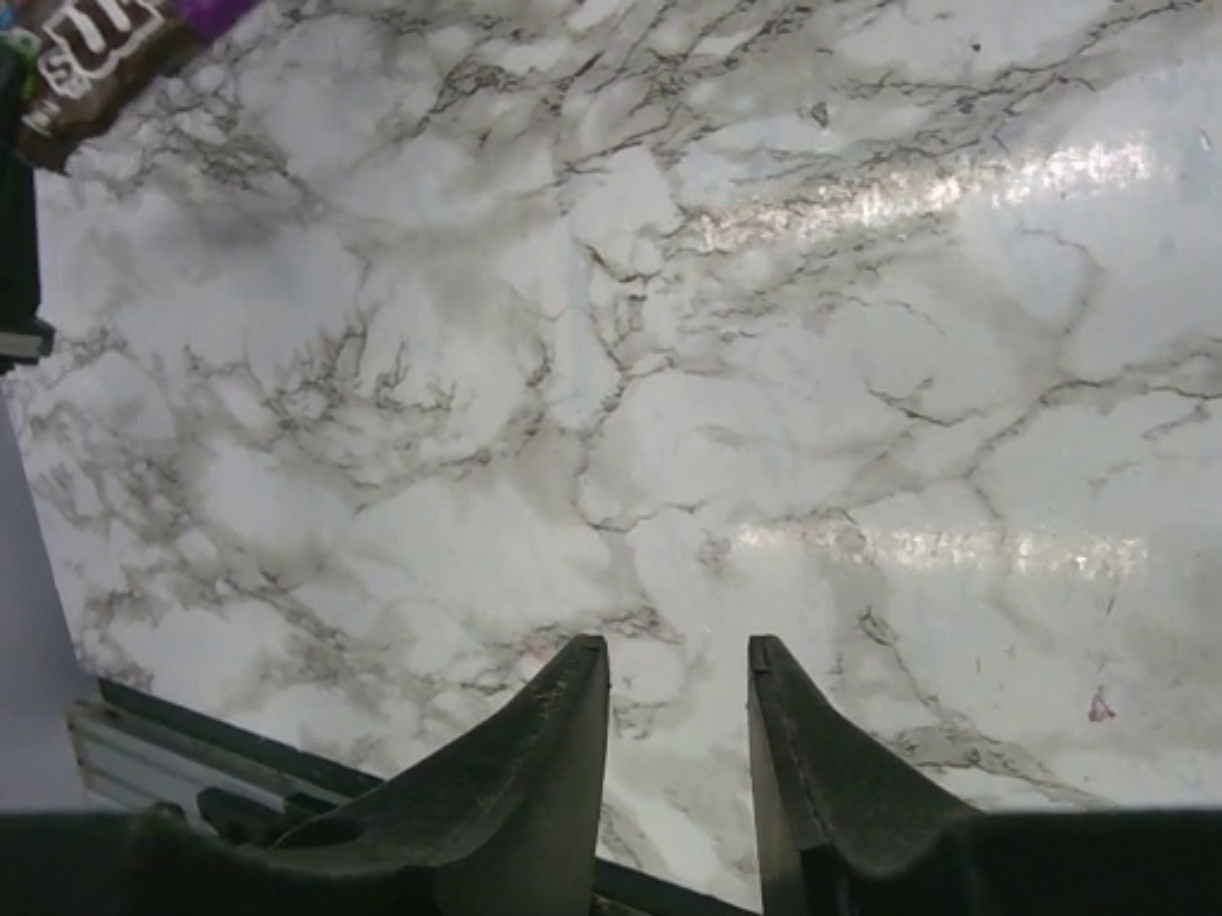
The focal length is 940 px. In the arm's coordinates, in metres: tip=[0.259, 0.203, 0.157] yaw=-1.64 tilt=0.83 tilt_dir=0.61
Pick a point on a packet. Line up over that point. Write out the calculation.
Packet: pixel (98, 27)
Spot straight below the gripper: (976, 498)
Offset right in the picture ≈ -0.209 m
Offset up in the picture ≈ 0.128 m
Picture right, in the arm's axes = (cos(yaw), sin(yaw)) = (cos(-1.64), sin(-1.64)) = (-0.069, -0.998)
Picture up, in the arm's axes = (-sin(yaw), cos(yaw)) = (0.998, -0.069)
Move = offset right × picture right + offset up × picture up = -0.209 × (-0.069, -0.998) + 0.128 × (0.998, -0.069) = (0.142, 0.200) m
Goal = tip + move = (0.259, 0.203) + (0.142, 0.200) = (0.401, 0.403) m
Distance to move = √(0.142² + 0.200²) = 0.245 m
Already lined up (within 0.02 m)? 0.245 ≥ 0.02, so no
